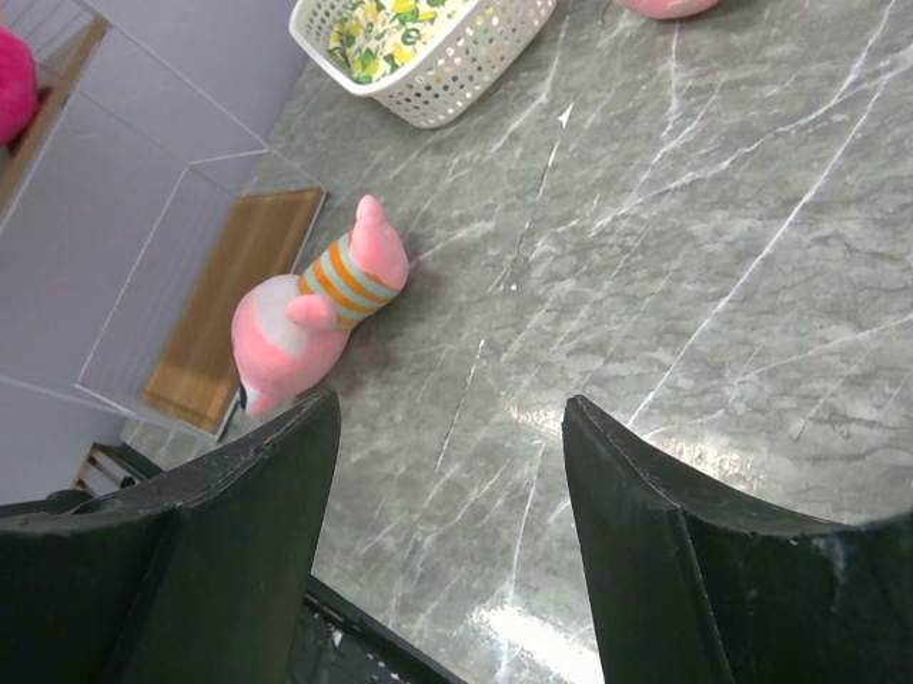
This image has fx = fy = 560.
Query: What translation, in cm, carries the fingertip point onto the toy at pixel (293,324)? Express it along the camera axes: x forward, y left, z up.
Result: (29.2, 13.2, 3.0)
